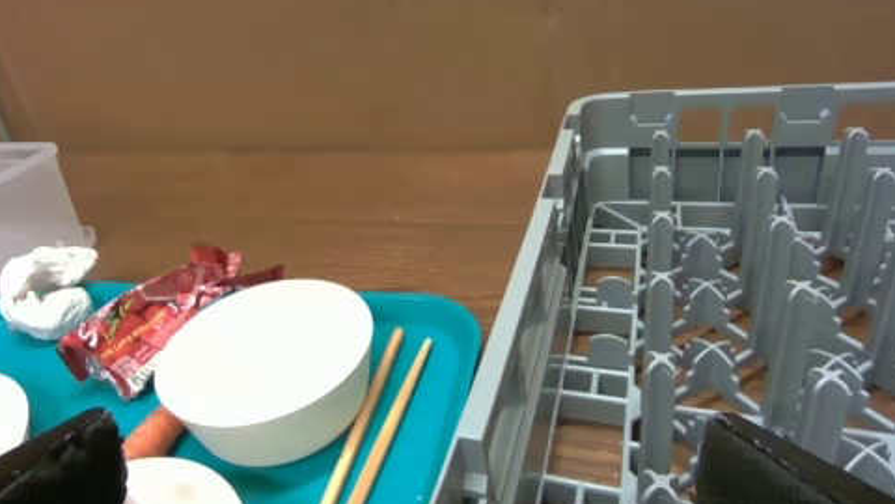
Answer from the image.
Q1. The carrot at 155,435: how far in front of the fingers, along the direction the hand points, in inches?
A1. 6.8 inches.

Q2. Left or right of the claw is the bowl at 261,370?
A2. Left.

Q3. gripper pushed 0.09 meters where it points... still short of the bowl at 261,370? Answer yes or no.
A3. Yes.

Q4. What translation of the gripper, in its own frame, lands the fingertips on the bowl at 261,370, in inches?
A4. 3.2 inches left; 5.5 inches down; 7.6 inches forward.

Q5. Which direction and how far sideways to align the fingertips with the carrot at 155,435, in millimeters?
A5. 137 millimeters left.

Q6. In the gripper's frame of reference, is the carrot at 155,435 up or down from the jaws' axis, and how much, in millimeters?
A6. 167 millimeters down.

